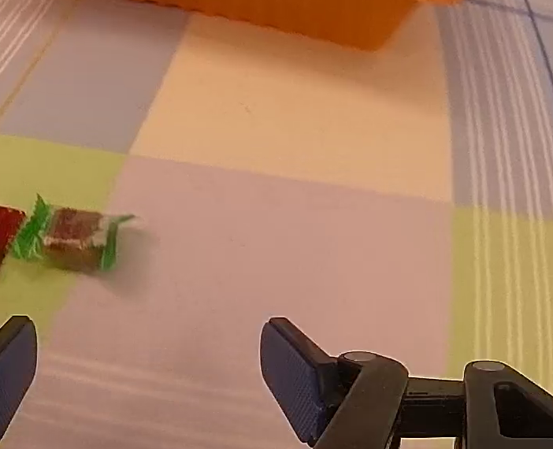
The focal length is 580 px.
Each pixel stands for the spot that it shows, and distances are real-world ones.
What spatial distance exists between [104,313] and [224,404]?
5.6 cm

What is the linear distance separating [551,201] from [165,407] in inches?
7.87

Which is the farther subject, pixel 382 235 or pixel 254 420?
pixel 382 235

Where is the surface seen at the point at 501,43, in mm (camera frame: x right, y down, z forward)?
(144, -107, 336)

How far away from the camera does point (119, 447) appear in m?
0.180

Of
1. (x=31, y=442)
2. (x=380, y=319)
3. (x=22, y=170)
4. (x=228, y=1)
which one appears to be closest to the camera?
(x=31, y=442)

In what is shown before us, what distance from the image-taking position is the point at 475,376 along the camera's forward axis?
0.093 meters

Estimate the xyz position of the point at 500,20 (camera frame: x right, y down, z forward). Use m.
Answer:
(0.151, -0.127, 0.350)

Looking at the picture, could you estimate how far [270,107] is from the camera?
0.280 meters

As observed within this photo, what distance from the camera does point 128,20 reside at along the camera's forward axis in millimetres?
310

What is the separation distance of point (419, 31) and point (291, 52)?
0.085m

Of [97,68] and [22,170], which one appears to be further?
[97,68]

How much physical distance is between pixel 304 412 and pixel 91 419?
0.355 feet

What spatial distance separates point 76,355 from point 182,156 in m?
0.101

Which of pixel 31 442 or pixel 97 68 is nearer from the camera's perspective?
pixel 31 442

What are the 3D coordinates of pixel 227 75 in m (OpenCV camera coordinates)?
(-0.024, -0.075, 0.290)

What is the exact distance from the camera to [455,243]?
24.5 centimetres

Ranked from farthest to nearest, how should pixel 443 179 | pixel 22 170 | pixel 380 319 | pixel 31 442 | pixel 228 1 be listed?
pixel 228 1, pixel 443 179, pixel 22 170, pixel 380 319, pixel 31 442

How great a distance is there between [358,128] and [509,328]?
117mm

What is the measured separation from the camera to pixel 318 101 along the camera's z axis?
28.6 centimetres

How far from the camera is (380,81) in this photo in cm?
30.0

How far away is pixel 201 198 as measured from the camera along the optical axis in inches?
9.60

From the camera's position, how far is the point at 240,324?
213 mm
